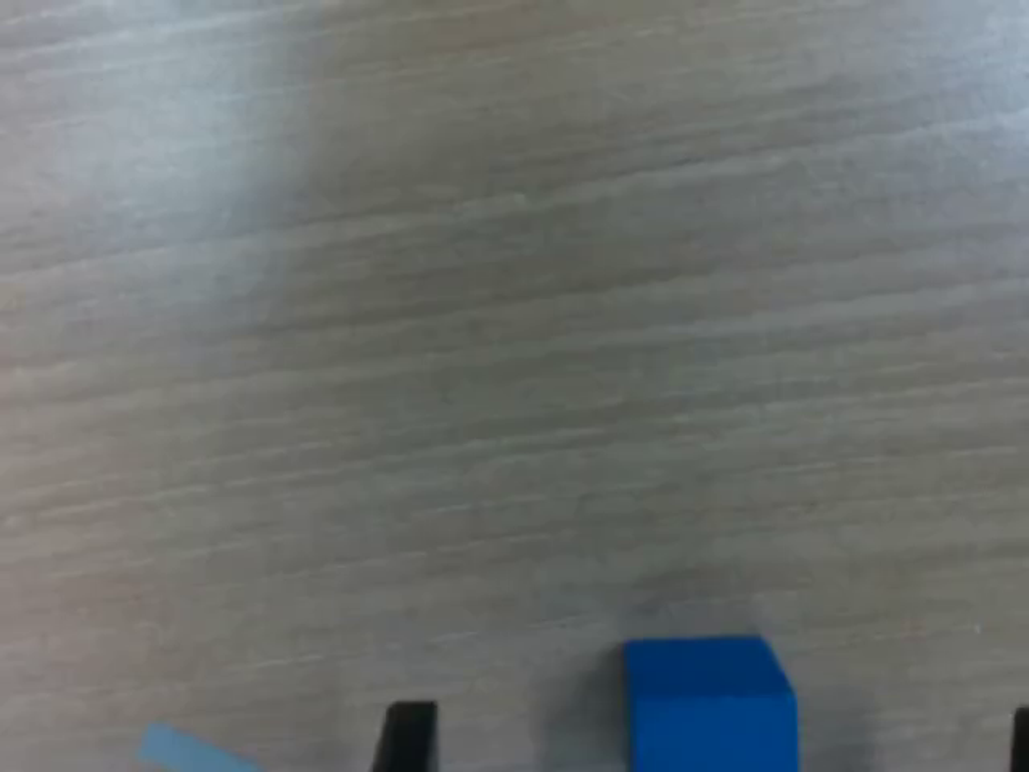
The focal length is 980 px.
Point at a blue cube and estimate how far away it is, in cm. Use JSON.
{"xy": [713, 703], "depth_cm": 15.3}
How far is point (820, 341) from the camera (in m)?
0.170
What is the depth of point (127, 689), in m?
0.182
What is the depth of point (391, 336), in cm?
17.3
